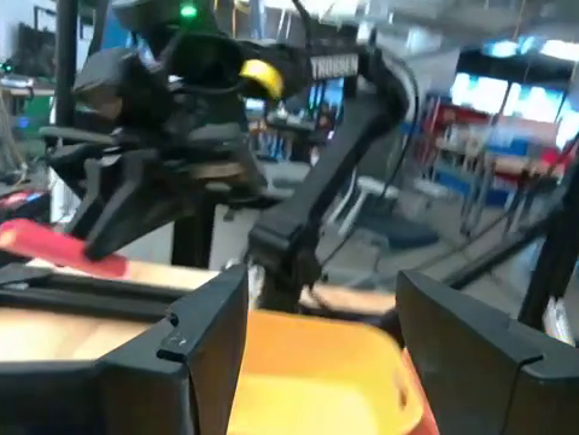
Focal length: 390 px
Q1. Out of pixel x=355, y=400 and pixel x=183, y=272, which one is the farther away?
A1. Pixel x=183, y=272.

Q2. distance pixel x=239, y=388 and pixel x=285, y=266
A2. Approximately 15.5 cm.

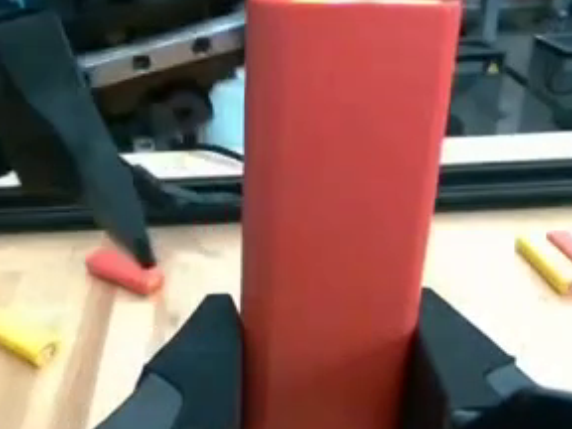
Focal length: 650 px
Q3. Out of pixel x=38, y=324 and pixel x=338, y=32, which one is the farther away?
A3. Pixel x=38, y=324.

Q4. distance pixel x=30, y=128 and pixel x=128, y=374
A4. Approximately 32.9 cm.

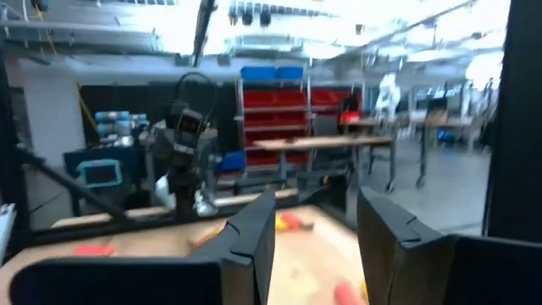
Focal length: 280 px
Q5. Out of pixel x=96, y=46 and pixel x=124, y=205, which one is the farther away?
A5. Pixel x=96, y=46.

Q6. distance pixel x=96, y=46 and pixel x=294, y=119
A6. Approximately 341.6 cm.

